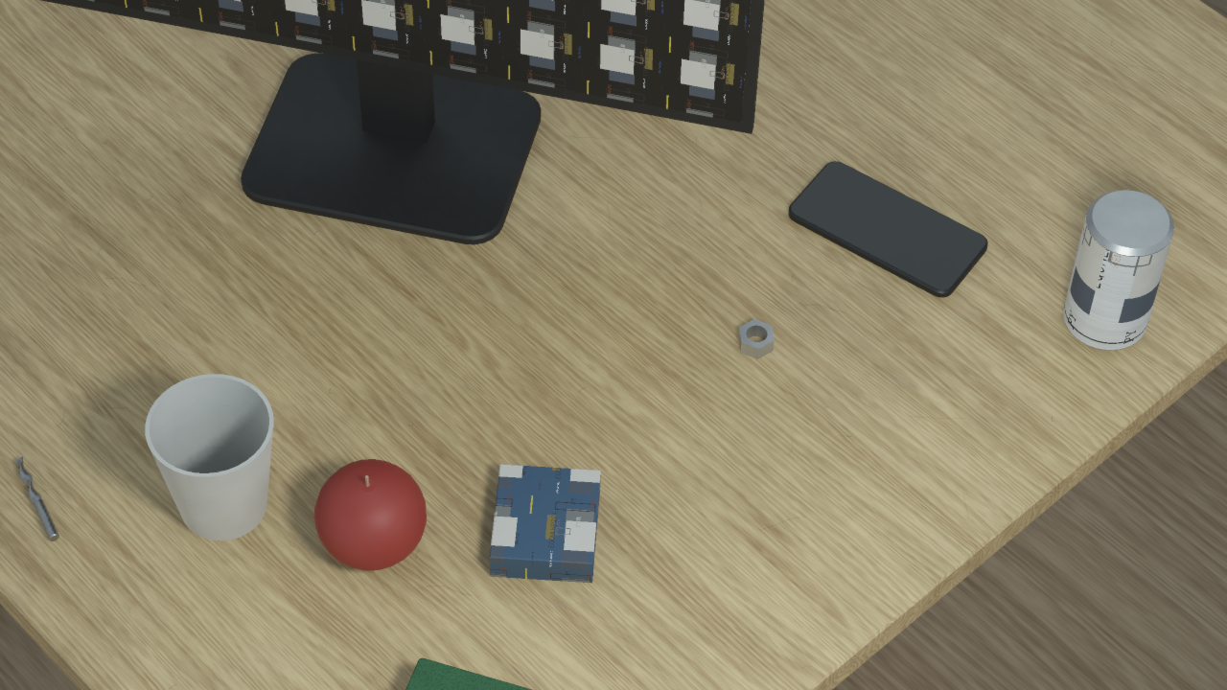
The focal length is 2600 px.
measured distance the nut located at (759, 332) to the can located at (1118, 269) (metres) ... 0.28
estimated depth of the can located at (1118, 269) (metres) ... 1.95
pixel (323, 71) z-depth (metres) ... 2.19
